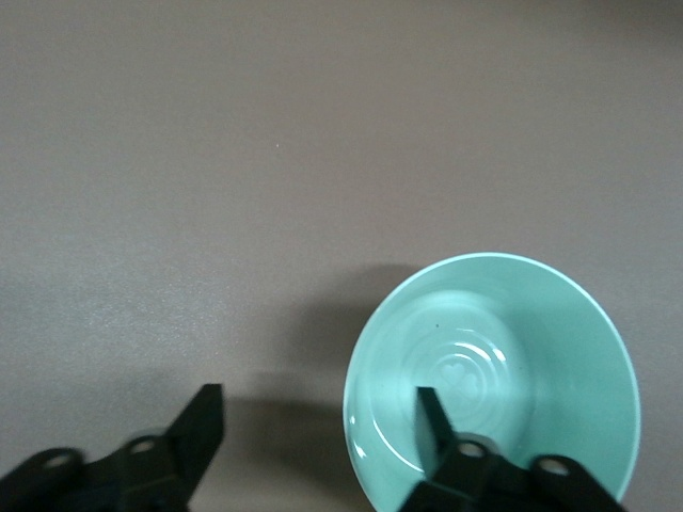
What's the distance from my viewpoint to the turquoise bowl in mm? About 209 millimetres.
